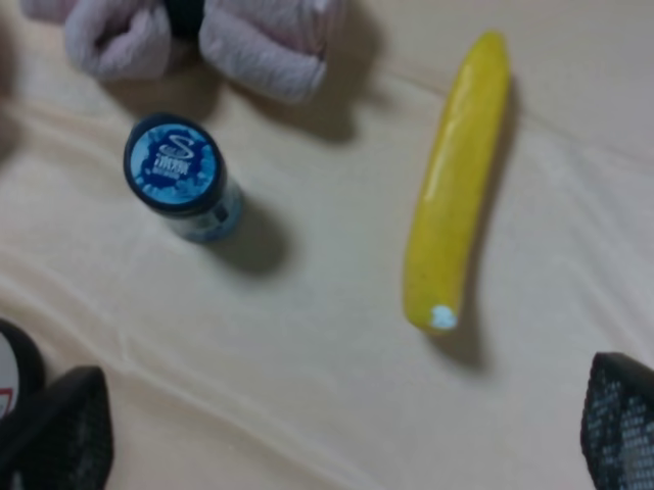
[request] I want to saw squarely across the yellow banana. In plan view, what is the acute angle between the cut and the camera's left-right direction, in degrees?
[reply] 12
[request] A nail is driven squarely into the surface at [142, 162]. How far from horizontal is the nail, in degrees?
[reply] 80
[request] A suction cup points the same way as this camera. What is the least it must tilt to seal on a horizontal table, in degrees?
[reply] 13
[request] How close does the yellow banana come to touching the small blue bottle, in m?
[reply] 0.102
